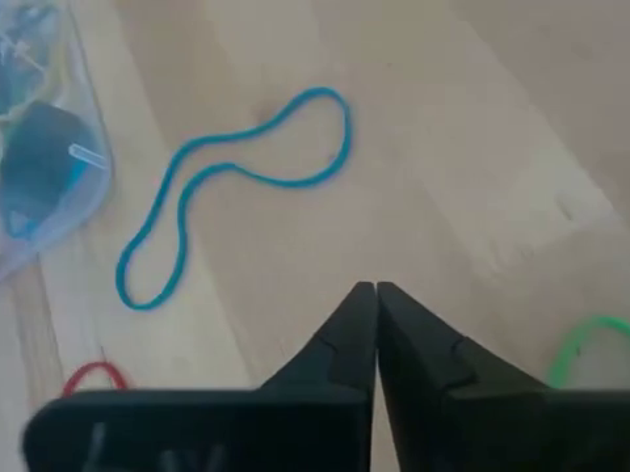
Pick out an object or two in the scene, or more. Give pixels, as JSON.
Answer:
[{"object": "long band", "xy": [226, 167]}]

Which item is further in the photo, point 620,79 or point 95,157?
point 95,157

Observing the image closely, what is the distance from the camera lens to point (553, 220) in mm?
132

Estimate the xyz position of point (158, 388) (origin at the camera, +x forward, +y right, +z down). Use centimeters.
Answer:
(18.8, -6.8, 6.6)

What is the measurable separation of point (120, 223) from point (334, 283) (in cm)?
11.5

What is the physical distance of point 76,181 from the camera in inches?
8.68

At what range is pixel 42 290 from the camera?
0.733 ft

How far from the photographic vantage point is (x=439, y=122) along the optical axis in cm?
15.4

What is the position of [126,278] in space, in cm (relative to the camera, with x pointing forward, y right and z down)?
(20.1, -8.6, 2.0)

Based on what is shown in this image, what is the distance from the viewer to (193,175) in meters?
0.197

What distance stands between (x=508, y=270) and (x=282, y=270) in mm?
82

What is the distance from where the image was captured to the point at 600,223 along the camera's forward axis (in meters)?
0.126

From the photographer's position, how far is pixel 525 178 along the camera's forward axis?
13.8 cm

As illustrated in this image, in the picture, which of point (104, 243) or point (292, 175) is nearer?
point (292, 175)

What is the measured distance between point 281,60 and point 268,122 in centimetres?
2.9

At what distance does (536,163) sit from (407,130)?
0.153ft

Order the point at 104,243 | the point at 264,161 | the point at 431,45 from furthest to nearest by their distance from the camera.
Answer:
the point at 104,243
the point at 264,161
the point at 431,45

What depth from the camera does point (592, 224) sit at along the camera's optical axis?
0.127 metres
